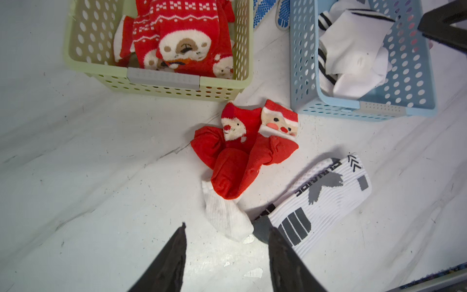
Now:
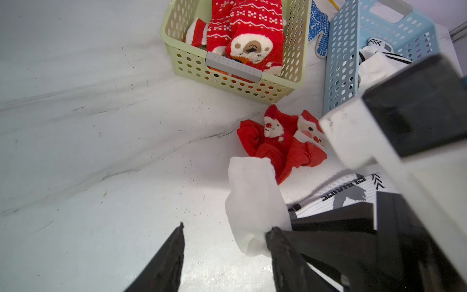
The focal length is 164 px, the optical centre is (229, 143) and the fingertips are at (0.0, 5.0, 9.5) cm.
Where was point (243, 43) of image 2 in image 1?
[172, 44]
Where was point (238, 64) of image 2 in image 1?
[169, 74]
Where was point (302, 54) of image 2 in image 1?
[248, 41]
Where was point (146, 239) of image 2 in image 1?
[117, 277]
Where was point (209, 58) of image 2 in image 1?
[131, 76]
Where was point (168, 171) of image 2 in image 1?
[127, 203]
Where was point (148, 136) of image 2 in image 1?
[97, 171]
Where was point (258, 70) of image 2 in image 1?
[195, 76]
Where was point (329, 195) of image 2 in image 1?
[303, 189]
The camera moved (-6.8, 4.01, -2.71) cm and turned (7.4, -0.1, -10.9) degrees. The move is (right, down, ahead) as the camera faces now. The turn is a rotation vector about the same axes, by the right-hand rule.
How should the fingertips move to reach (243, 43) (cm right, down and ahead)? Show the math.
Same point in image 1: (172, 44)
Lens distortion: small
With the camera's turn undone = (172, 44) rotated by (-7.4, 0.1, 10.9) degrees = (193, 63)
Shift in x = 193 − 243 = -50 px
Pixels from centre = 193 − 229 = -36 px
Depth = (focal length × move right − pixels from centre × move ahead) ÷ shift = (164 × (-6.8) − (-36) × (-2.71)) ÷ (-50) = (-1115.2 − 97.56) ÷ (-50) = -1212.76 ÷ (-50) = 24.3 cm
Right of the camera ≈ 2.0 cm
Down from the camera ≈ -13.9 cm
From the fingertips = (right, down, depth) − fingertips = (2.0, -13.9, 24.3) − (0.0, 5.0, 9.5) = (2.0, -18.9, 14.8) cm
Would the fingertips close on that exact spot? no
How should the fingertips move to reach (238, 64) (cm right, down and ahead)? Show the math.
Same point in image 1: (169, 74)
Lens distortion: small
With the camera's turn undone = (169, 74) rotated by (-7.4, 0.1, 10.9) degrees = (184, 88)
Shift in x = 184 − 238 = -54 px
Pixels from centre = 184 − 229 = -45 px
Depth = (focal length × move right − pixels from centre × move ahead) ÷ shift = (164 × (-6.8) − (-45) × (-2.71)) ÷ (-54) = (-1115.2 − 121.95) ÷ (-54) = -1237.15 ÷ (-54) = 22.9 cm
Right of the camera ≈ 1.2 cm
Down from the camera ≈ -10.4 cm
From the fingertips = (right, down, depth) − fingertips = (1.2, -10.4, 22.9) − (0.0, 5.0, 9.5) = (1.2, -15.4, 13.4) cm
Would the fingertips close on that exact spot? no
